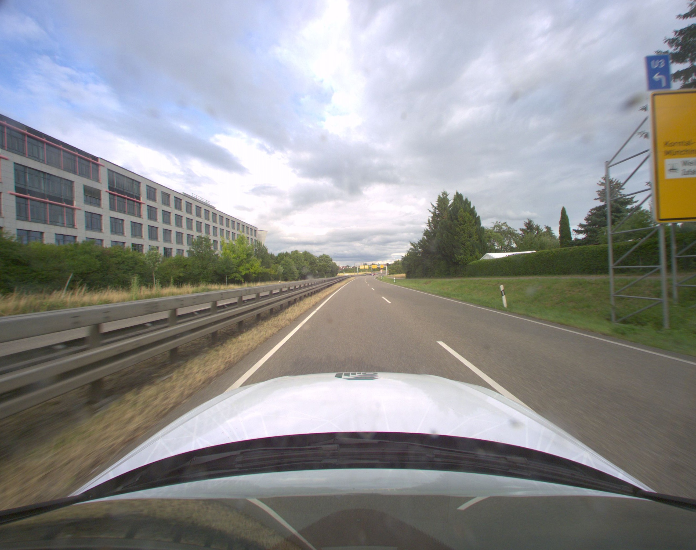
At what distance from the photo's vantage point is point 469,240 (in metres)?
35.7

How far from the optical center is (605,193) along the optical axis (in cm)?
708

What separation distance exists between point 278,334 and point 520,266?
2566cm

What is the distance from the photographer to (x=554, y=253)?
20796 millimetres

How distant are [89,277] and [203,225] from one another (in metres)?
38.8

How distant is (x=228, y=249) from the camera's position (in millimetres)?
52587

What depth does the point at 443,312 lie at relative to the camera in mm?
10097

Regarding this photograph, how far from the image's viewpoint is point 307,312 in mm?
10752

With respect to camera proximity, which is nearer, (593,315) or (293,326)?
(293,326)

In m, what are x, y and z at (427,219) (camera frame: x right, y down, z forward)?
(14.38, -10.13, 49.85)

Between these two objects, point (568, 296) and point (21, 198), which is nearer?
point (568, 296)

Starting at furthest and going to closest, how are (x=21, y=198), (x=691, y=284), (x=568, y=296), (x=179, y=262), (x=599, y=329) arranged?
1. (x=179, y=262)
2. (x=21, y=198)
3. (x=568, y=296)
4. (x=691, y=284)
5. (x=599, y=329)

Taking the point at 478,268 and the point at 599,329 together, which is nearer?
the point at 599,329

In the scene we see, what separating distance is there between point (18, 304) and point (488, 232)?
158 feet

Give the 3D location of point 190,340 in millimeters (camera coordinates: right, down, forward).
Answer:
(-2683, 1102, 4310)

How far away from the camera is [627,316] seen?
24.4 feet

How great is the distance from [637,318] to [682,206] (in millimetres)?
3059

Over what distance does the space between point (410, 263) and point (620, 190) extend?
5304 cm

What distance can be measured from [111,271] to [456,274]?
42169 millimetres

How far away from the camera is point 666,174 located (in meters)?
6.50

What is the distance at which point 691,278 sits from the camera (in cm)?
809

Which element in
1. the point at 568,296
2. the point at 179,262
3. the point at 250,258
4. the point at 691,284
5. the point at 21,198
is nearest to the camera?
the point at 691,284

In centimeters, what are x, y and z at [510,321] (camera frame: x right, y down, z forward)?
(485, 144, 802)
